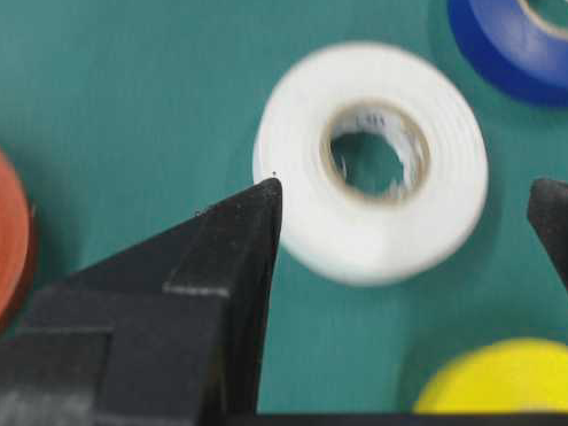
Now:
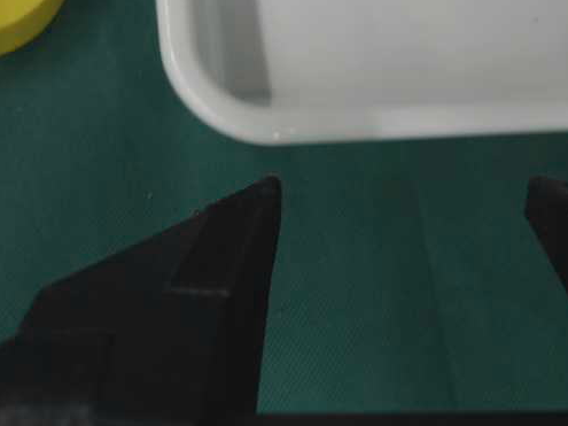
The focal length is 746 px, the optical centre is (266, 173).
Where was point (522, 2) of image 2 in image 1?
out of view
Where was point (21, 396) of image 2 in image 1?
on the gripper
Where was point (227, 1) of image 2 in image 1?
out of view
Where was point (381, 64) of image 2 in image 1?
out of view
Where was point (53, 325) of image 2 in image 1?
on the gripper
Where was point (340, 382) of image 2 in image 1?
out of view
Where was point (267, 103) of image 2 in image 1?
out of view
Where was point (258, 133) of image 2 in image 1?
out of view
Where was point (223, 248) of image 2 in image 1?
on the gripper
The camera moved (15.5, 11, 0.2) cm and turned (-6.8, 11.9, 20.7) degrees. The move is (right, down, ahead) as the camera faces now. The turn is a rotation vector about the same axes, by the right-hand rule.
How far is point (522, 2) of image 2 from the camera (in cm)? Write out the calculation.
Match in image 1: out of view, so can't triangulate
Depth ≈ 30.0 cm
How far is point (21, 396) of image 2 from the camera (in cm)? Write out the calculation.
Match in image 1: it moves with the camera, so can't triangulate
Depth ≈ 7.4 cm
